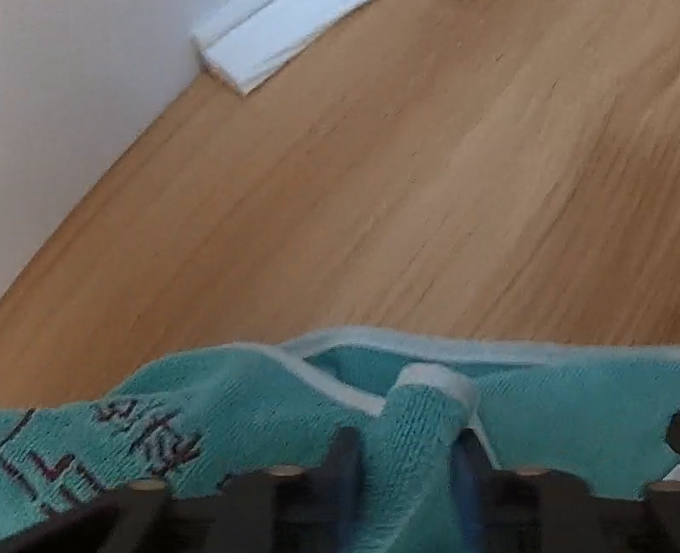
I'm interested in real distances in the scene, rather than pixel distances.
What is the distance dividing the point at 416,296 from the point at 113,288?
14.0 cm

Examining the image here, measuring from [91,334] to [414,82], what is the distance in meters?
0.194

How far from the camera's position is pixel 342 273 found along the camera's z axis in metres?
0.262

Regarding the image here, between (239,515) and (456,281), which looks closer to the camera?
(239,515)

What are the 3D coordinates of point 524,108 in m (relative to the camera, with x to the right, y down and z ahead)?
(0.085, -0.079, 0.284)

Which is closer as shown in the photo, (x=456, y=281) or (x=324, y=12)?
(x=456, y=281)

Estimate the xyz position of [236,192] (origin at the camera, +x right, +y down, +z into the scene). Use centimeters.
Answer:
(-4.8, -3.9, 29.4)

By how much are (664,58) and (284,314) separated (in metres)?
0.229

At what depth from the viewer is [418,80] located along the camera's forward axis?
0.302 metres

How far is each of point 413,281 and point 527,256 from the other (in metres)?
0.047

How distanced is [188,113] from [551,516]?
11.27 inches

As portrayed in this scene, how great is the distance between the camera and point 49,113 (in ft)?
0.831

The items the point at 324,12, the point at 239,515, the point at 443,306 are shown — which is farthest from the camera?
the point at 324,12

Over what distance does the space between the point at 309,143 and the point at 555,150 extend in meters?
0.113

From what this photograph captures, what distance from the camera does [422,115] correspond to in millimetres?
292

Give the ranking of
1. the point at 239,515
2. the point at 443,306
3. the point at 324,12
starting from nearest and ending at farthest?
1. the point at 239,515
2. the point at 443,306
3. the point at 324,12

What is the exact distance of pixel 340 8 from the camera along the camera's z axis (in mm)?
325

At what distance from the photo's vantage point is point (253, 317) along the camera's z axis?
262mm

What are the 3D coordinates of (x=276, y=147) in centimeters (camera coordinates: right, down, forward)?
(-3.1, -6.1, 30.0)

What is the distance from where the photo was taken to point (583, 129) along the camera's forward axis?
0.273 m

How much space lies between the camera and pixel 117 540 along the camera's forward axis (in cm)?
7.7

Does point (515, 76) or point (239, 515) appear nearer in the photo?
point (239, 515)

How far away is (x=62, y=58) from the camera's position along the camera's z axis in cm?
24.4
